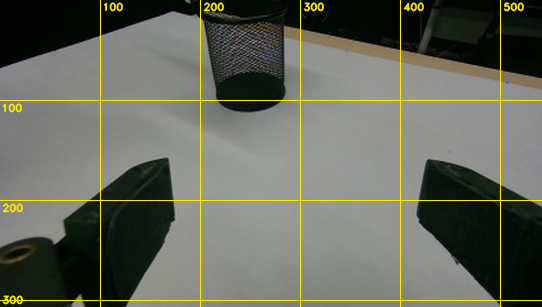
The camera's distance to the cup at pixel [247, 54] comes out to 10 inches.
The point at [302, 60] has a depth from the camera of 16 inches.
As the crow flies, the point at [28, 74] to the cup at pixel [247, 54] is 14 inches.
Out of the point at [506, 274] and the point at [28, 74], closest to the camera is the point at [506, 274].
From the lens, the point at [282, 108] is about 12 inches away.
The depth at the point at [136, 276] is 3 inches.
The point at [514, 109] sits 12 inches from the camera.
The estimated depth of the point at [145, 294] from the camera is 7 inches.
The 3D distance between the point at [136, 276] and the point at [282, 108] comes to 10 inches.
